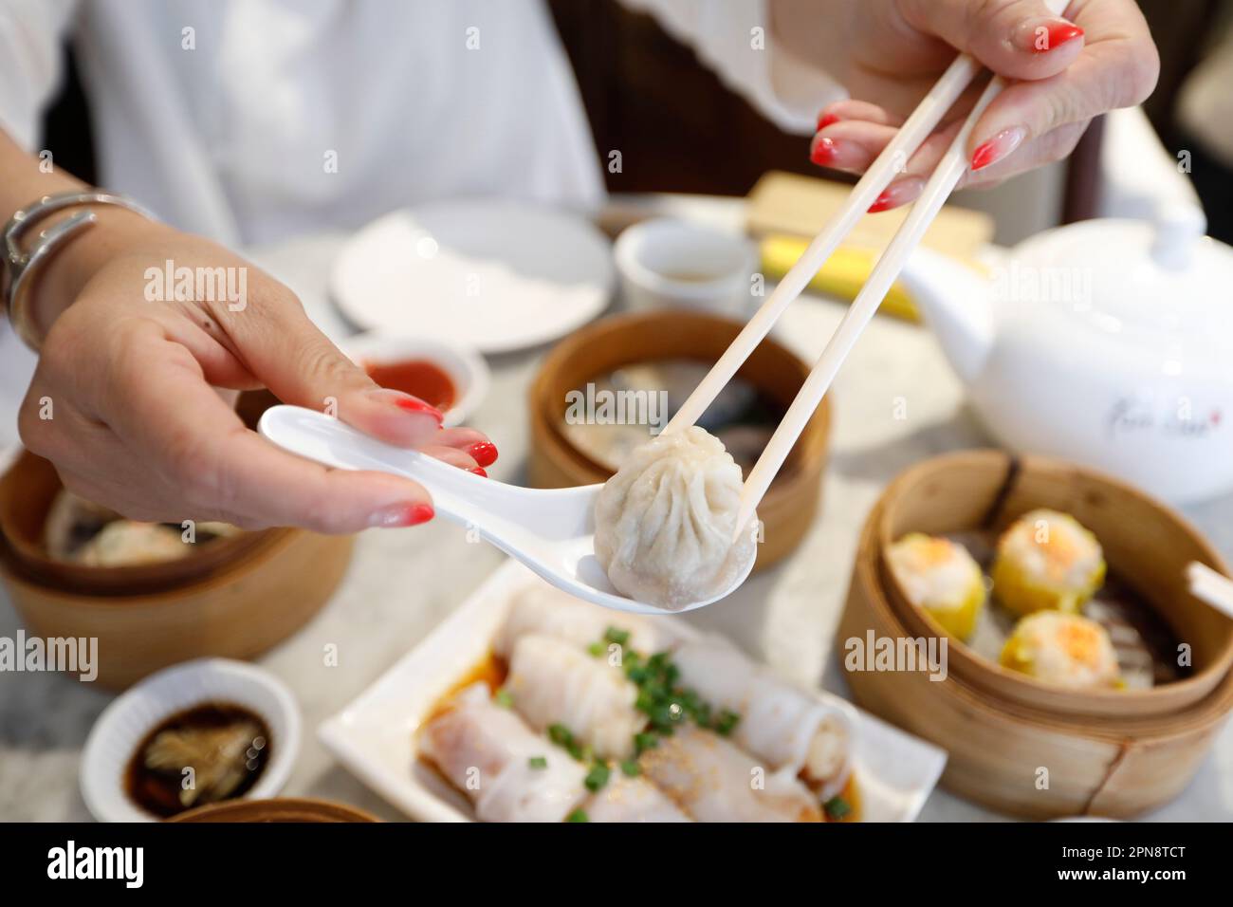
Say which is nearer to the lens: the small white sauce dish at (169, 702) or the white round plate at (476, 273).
small white sauce dish

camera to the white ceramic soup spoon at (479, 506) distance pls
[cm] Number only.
35.8

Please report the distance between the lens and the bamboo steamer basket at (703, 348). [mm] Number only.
599

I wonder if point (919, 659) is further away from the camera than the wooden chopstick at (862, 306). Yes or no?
Yes.

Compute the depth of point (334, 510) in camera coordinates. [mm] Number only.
323

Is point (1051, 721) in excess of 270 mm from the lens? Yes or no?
Yes.

